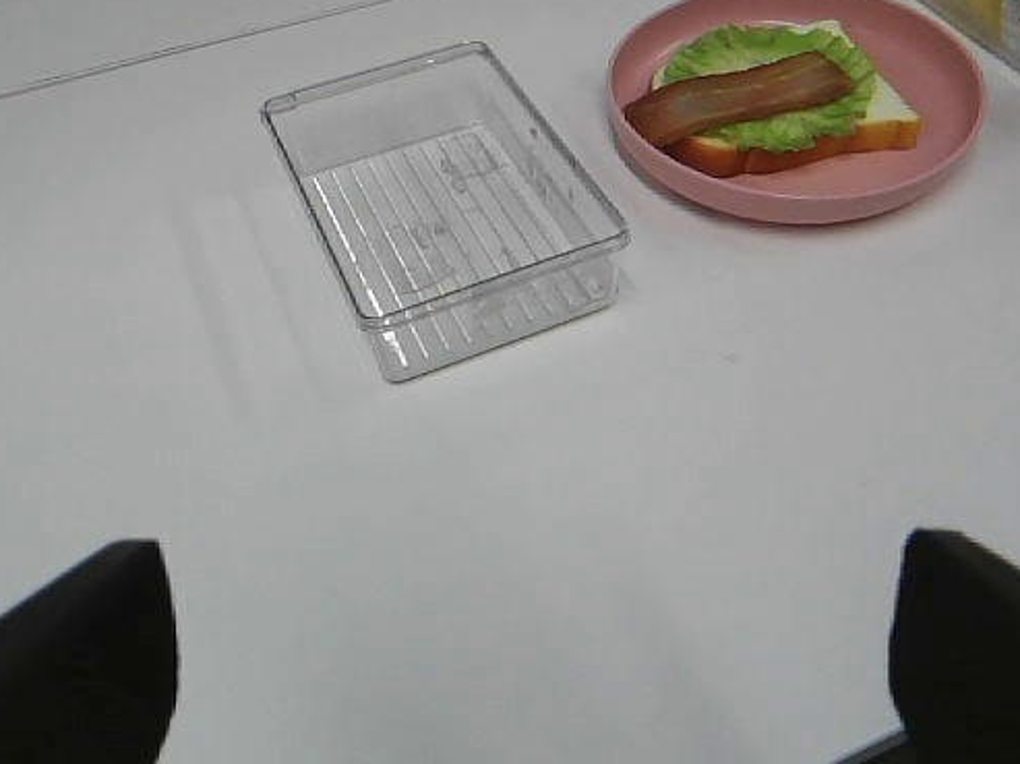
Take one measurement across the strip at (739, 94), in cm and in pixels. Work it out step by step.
Actual size: about 12.1 cm
Opposite edges: (631, 124), (841, 68)
Apparent size = sqrt((841 - 631)^2 + (124 - 68)^2) = 217 px
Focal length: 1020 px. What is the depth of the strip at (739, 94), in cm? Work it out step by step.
Depth = focal length * actual size / apparent size = 1020 * 12.1 / 217 = 56.9 cm
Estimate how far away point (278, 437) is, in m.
0.46
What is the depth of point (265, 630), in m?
0.40
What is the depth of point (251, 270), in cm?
54.1
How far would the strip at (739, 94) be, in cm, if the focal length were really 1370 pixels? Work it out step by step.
Depth = focal length * actual size / apparent size = 1370 * 12.1 / 217 = 76.4 cm
